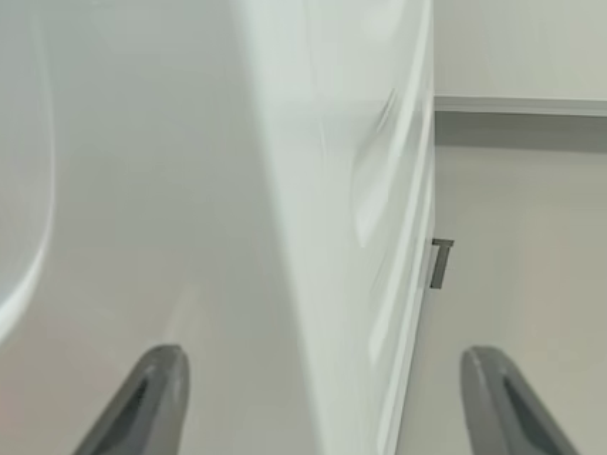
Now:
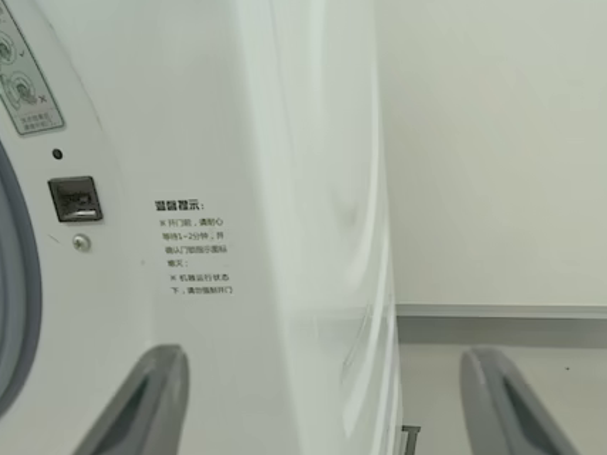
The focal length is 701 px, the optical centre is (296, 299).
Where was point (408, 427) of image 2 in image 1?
[440, 240]
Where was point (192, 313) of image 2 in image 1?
[106, 29]
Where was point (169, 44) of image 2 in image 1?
out of view
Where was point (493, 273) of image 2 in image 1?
[556, 60]
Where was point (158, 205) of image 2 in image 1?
out of view
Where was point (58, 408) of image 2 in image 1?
out of view
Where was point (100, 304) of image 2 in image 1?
out of view
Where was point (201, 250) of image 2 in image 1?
out of view
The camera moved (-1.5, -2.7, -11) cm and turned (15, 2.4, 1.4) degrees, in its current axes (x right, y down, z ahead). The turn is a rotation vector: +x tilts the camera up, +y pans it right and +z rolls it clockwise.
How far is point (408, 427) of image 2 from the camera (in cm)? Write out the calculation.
Match in image 1: (440, 240)
Lens distortion: small
Without the rotation = (440, 240) rotated by (-15, -2.4, -1.4) degrees = (412, 422)
Shift in y = 422 - 427 = -5 px, too small to triangulate
Depth by eye ~ 84.8 cm
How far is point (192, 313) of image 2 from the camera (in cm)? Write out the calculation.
Match in image 1: (106, 29)
Lens distortion: small
Without the rotation = (106, 29) rotated by (-15, -2.4, -1.4) degrees = (83, 227)
Shift in x = 83 - 192 = -109 px
Pixels from centre = 83 - 296 = -213 px
Depth = (focal length * move right - pixels from centre * move ahead) / shift = (701 * (-1.5) - (-213) * (-11)) / (-109) = (-1051.5 - 2343) / (-109) = -3394.5 / (-109) = 31.1 cm
